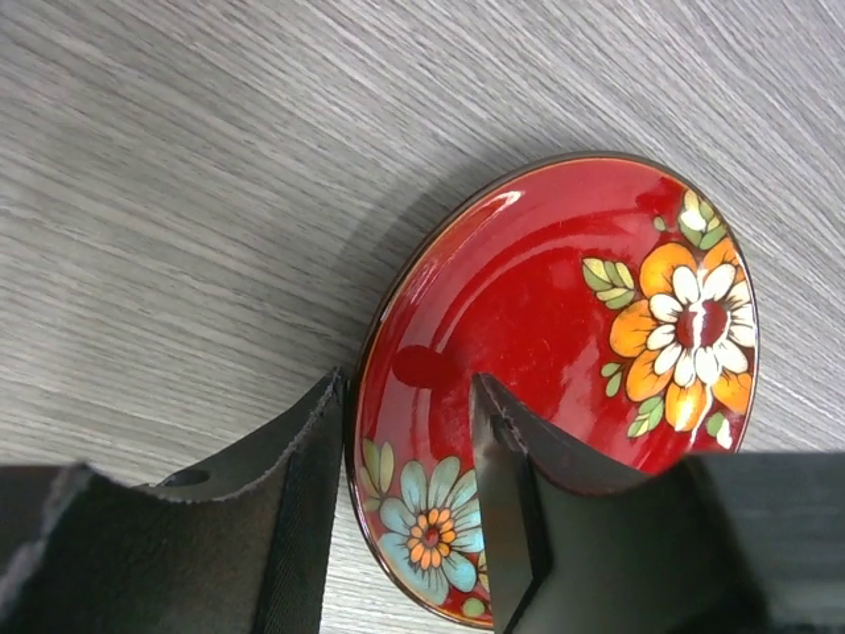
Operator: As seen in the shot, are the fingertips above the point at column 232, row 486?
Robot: Yes
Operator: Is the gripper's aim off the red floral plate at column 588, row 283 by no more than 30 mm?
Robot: No
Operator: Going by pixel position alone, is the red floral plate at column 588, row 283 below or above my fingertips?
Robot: Above
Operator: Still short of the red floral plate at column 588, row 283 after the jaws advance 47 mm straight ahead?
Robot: No
